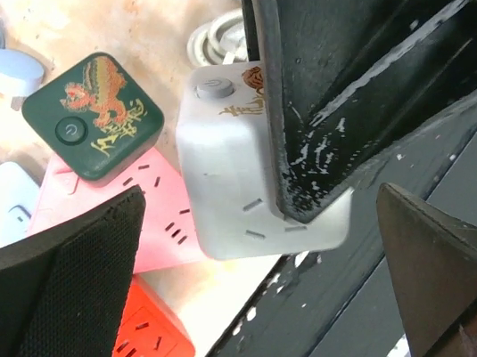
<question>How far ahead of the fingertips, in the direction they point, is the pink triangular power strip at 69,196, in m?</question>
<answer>0.050</answer>
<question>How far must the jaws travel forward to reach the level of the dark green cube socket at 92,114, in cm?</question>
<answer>6.2</answer>
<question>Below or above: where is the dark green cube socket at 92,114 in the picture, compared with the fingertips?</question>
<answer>above</answer>
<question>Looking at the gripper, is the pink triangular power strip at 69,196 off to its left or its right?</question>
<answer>left</answer>
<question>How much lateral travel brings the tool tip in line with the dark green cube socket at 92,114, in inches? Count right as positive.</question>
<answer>-3.6</answer>
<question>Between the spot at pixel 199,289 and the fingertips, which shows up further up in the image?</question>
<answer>the fingertips</answer>
